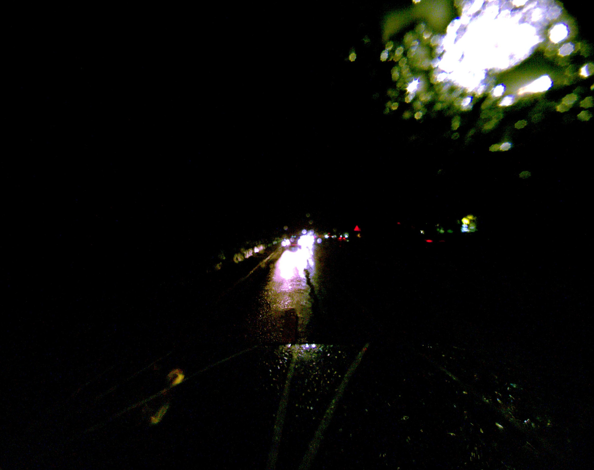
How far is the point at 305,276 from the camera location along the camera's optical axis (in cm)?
836

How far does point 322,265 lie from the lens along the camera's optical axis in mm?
11357

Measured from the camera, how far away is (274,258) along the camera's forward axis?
48.6 feet

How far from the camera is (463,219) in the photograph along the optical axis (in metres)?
68.7

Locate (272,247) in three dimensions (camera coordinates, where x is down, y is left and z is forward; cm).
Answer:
(115, 278, 2299)

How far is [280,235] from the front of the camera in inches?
1592

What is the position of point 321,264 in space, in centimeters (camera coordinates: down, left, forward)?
(148, -132, 1160)

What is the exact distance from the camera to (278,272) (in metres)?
9.52

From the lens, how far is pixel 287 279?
803 cm

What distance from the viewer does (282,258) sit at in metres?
15.2

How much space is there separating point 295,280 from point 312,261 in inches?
213

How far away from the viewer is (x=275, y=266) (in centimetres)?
1148

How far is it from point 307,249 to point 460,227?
63.1 meters

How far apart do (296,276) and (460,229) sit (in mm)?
73437

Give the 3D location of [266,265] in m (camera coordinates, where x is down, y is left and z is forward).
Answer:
(1.58, 1.78, 11.70)
